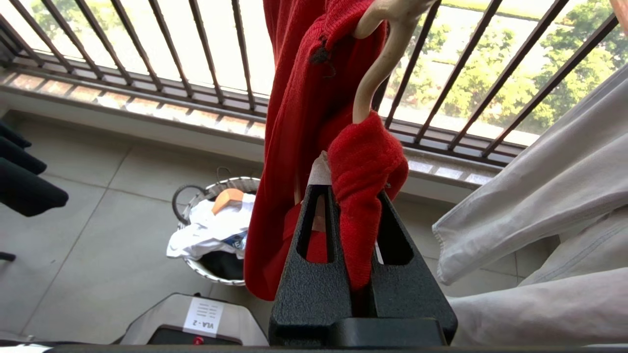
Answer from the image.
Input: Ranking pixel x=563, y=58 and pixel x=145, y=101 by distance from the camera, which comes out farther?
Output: Pixel x=145, y=101.
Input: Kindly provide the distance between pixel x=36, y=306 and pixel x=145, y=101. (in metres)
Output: Approximately 0.847 m.
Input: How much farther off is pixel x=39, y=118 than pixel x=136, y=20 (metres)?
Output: Approximately 0.494 m.
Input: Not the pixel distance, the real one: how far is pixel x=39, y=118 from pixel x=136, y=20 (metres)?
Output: Approximately 0.911 m.
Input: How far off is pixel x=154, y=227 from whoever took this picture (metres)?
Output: Approximately 1.273 m.
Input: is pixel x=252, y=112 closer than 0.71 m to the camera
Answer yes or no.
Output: No.
